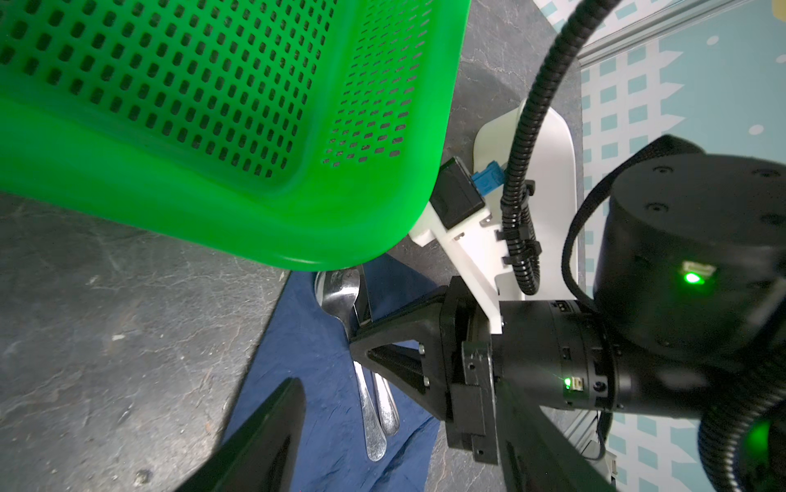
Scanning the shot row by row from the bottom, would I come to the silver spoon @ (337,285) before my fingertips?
No
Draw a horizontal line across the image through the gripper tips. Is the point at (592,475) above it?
No
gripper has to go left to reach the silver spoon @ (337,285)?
Yes
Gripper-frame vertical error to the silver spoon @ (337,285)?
Down 3.6 cm
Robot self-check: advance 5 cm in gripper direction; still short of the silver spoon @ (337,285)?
Yes
